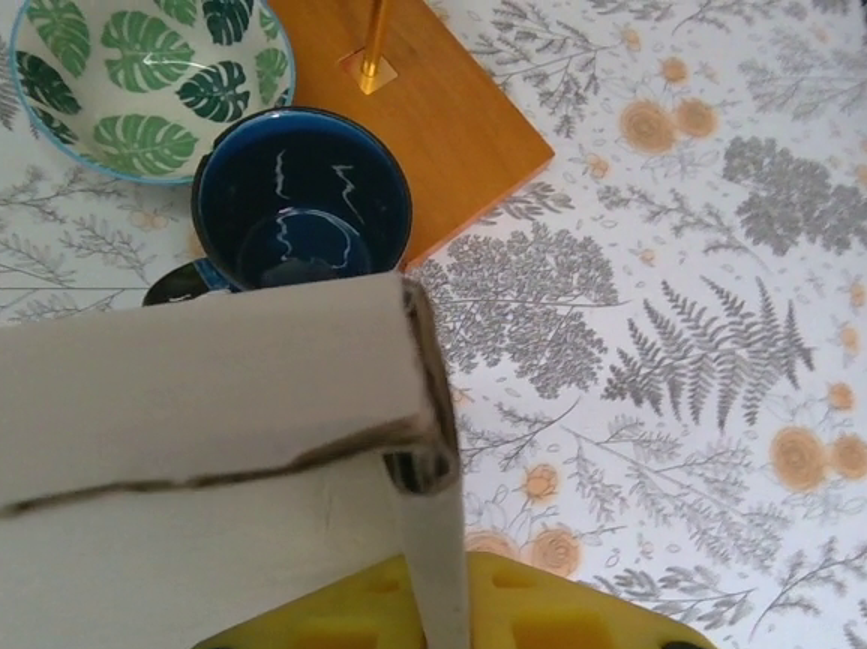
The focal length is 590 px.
Q1. how much to nudge the hand left or right for the dark blue mug
In mm, please.
A1. The arm's lateral step to align the jaws with the dark blue mug is 69mm to the left.

Q2. In this picture, how far from the camera is the dark blue mug? In mm, please.
A2. Looking through the camera, the dark blue mug is about 293mm away.

Q3. fingertips to the leaf-pattern bowl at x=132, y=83 under 600mm?
A3. yes

Q4. need the TCP aimed at the dark blue mug, camera frame up or down?
A4. For pointing at the dark blue mug, the required shift in the wrist image is up.

